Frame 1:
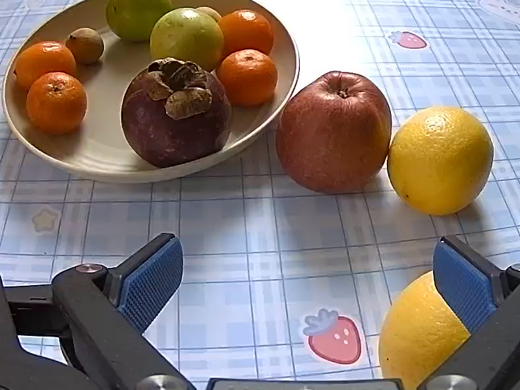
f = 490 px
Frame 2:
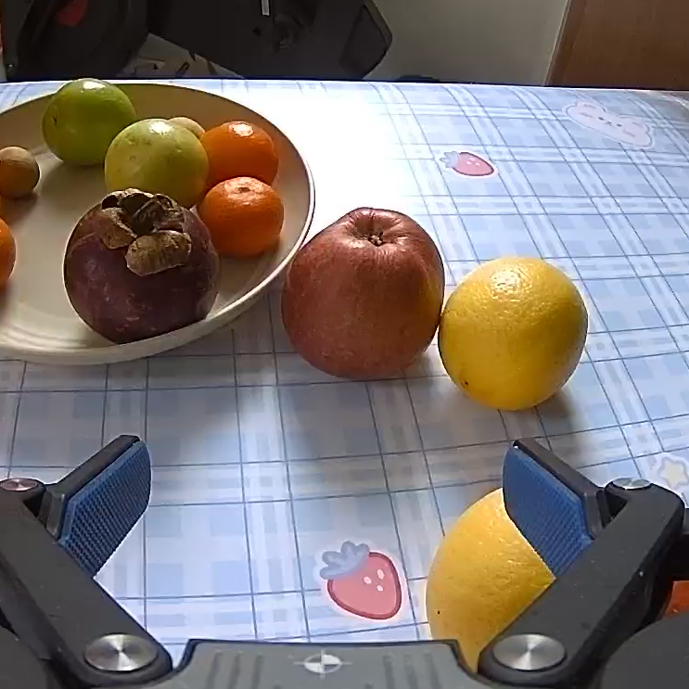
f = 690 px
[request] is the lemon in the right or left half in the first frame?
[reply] right
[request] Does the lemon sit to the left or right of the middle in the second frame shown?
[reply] right
